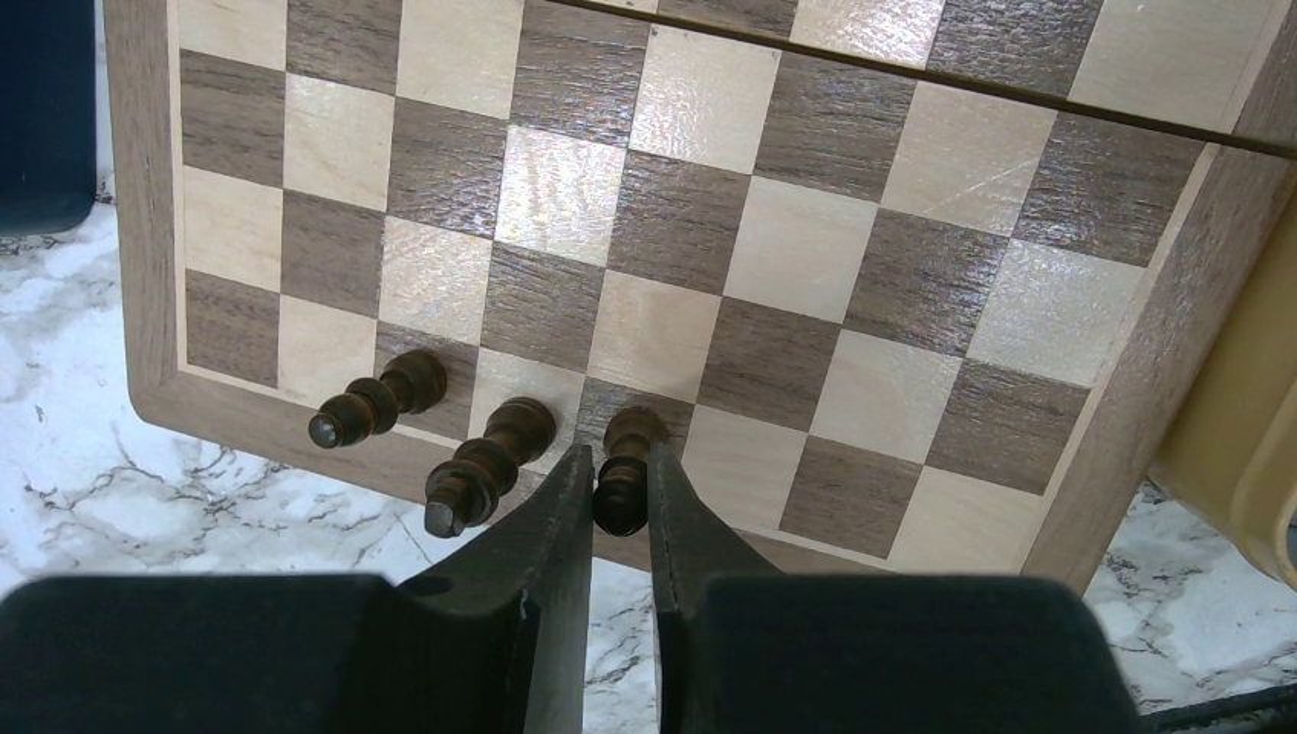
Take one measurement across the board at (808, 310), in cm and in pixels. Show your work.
Real size: about 28.6 cm
Edges: (119, 182), (1189, 381)
Size in the image = sqrt((1189 - 119)^2 + (381 - 182)^2) = 1088 px
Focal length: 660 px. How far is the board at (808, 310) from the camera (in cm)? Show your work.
Distance from the camera = focal length * real size / size in the image = 660 * 28.6 / 1088 = 17.3 cm
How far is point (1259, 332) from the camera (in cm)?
14.2
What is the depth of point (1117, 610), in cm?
20.0
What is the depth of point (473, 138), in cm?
16.6
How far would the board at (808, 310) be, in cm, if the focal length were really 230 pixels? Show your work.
Distance from the camera = focal length * real size / size in the image = 230 * 28.6 / 1088 = 6.0 cm
